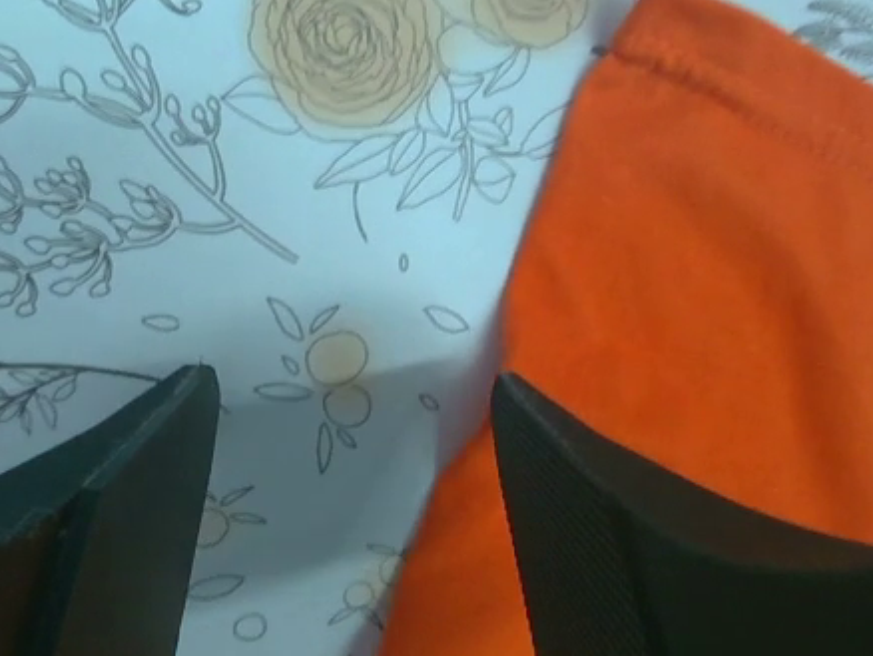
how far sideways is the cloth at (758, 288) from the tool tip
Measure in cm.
Maybe 9.1 cm to the right.
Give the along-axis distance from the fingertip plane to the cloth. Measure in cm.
Roughly 2.9 cm ahead of the tips.
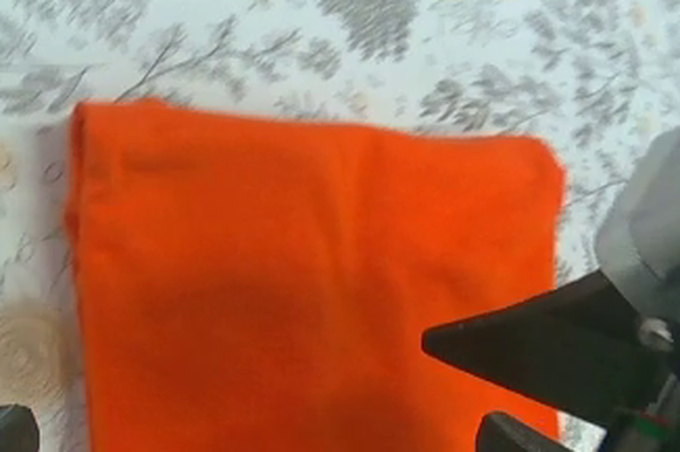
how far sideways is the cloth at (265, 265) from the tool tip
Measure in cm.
Maybe 0.4 cm to the right.
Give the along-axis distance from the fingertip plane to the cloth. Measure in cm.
Roughly 14.6 cm ahead of the tips.
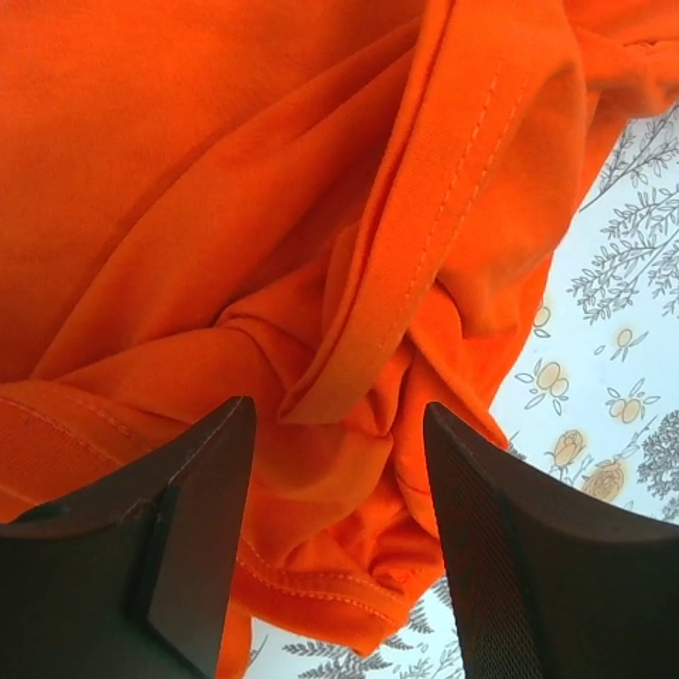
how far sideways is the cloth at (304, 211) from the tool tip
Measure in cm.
Maybe 0.9 cm to the left.
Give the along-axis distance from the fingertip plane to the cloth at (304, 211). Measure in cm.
Roughly 5.3 cm ahead of the tips.
